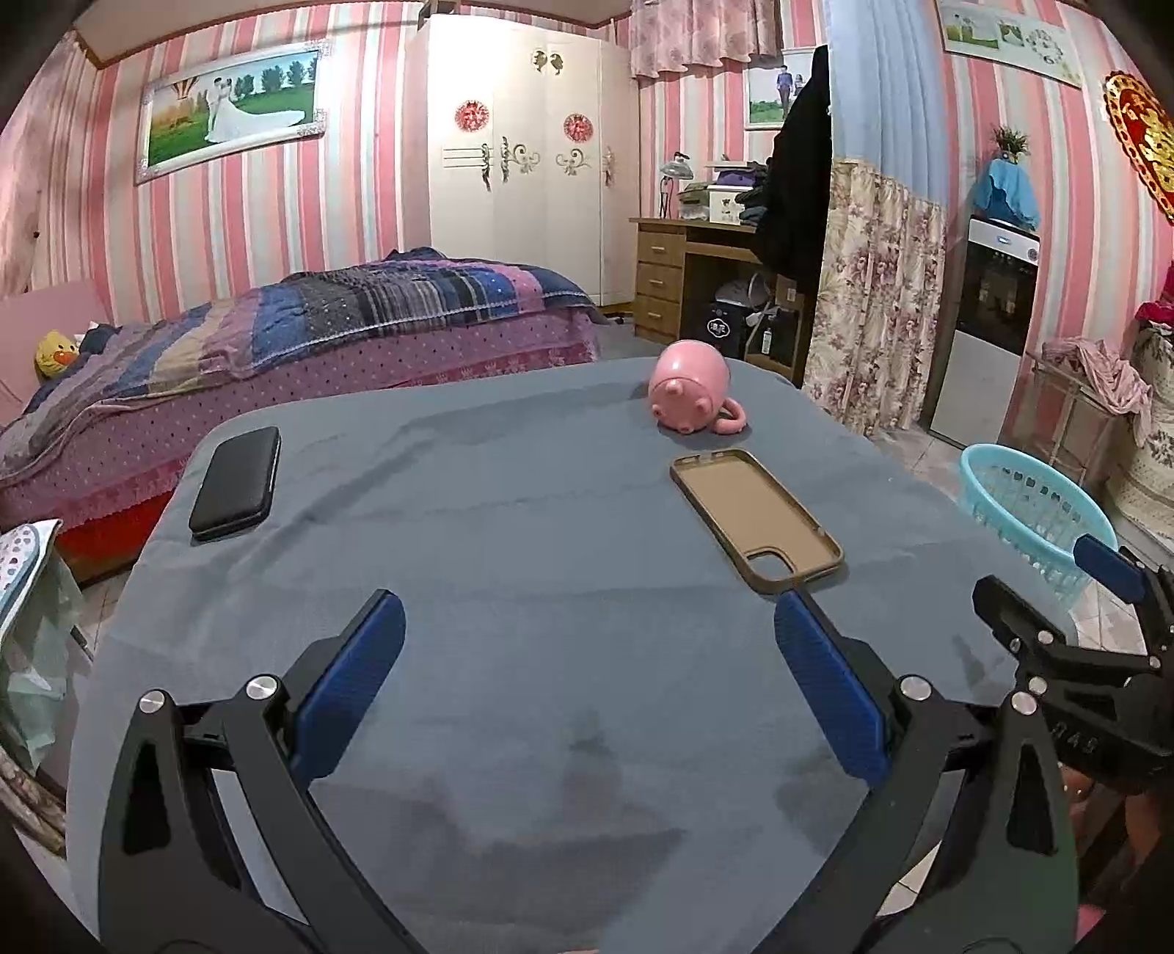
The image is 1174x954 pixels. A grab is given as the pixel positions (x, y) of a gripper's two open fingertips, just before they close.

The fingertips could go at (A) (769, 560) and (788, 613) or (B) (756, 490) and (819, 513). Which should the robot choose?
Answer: A

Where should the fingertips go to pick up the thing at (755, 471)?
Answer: [[766, 512], [807, 492]]

